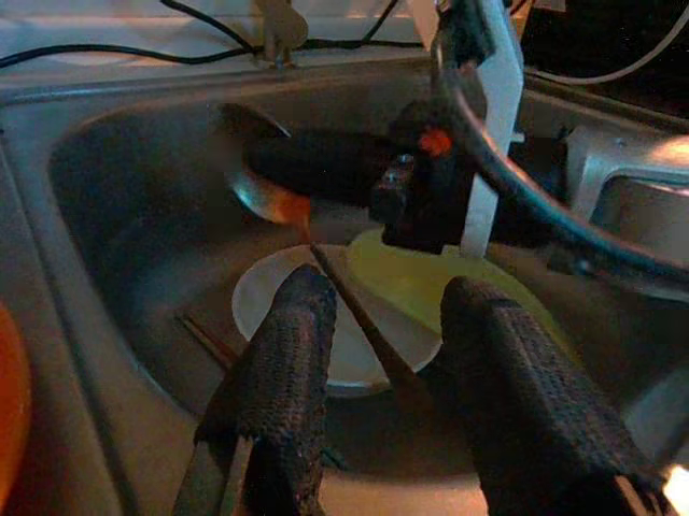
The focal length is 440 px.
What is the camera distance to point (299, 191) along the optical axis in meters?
0.210

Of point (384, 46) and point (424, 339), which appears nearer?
point (424, 339)

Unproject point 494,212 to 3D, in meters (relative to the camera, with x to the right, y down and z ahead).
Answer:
(0.055, -0.018, 0.164)

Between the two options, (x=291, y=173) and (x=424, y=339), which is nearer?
(x=291, y=173)

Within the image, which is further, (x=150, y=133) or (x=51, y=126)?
(x=150, y=133)

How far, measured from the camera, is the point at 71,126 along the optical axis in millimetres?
290

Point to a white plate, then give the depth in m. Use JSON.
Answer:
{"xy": [256, 291], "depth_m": 0.350}

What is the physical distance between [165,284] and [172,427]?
28.1cm

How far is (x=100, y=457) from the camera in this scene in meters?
0.110

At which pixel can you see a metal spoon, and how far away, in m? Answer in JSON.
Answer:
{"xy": [255, 178], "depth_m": 0.221}

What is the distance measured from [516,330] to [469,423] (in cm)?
2.0

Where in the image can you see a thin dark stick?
[355,312]

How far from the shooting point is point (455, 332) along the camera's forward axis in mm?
92

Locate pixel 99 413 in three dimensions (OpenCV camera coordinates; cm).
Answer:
(-6.9, 4.2, 12.0)

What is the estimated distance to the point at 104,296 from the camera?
16.8cm

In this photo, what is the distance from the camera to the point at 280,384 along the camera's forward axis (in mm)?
65

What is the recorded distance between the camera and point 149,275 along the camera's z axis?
0.365 m

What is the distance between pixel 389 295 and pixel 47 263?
230 millimetres

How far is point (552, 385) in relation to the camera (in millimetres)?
63

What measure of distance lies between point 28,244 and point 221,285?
22.4cm
